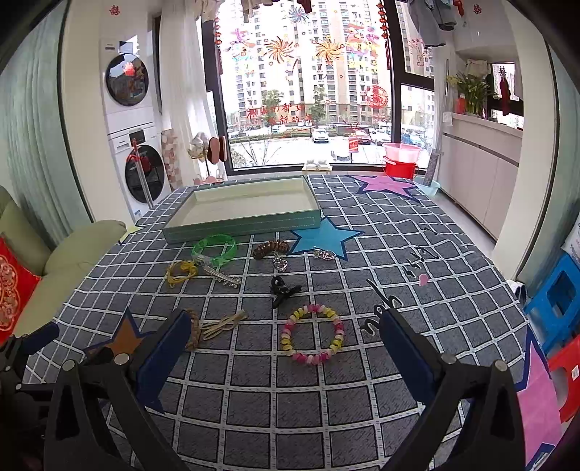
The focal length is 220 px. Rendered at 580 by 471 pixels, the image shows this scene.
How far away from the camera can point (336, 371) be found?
176 millimetres

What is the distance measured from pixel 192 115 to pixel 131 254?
198.7cm

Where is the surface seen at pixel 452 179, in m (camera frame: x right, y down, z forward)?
(1.556, -0.625, 1.547)

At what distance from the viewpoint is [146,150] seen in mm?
1474

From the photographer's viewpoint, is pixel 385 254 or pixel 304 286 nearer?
pixel 304 286

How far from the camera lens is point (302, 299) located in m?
0.256

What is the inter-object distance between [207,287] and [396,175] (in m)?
1.983

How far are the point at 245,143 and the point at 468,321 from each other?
232.5 centimetres

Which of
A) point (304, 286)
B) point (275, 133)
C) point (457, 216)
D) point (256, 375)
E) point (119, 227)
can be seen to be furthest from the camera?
point (275, 133)

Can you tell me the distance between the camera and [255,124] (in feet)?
6.507

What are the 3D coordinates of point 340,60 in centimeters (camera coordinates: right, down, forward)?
(54.0, -177.7, 150.7)

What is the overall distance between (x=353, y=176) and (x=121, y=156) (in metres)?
1.568

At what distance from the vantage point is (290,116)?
6.265 feet

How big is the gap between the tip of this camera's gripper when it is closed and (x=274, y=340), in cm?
10.1

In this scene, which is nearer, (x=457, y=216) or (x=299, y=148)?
(x=457, y=216)

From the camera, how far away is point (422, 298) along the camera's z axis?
0.230 metres

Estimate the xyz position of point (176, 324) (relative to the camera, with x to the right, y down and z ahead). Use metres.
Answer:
(-0.047, 0.034, 0.084)

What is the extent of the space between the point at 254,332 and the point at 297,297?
66 mm

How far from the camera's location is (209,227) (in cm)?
36.9

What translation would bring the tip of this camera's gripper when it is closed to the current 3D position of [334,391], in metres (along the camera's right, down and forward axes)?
(0.042, 0.088, 0.031)

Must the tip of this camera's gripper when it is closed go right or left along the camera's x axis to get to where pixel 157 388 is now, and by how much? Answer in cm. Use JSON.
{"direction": "left", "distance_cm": 4.9}

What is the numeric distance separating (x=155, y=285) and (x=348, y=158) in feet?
7.230

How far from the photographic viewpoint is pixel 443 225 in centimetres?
36.3

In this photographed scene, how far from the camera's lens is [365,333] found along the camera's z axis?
0.675 ft

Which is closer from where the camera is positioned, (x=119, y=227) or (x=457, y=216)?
(x=119, y=227)

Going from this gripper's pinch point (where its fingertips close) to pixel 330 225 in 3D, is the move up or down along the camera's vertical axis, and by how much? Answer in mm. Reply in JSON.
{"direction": "up", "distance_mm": 75}

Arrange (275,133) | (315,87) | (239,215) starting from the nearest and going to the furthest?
(239,215)
(315,87)
(275,133)
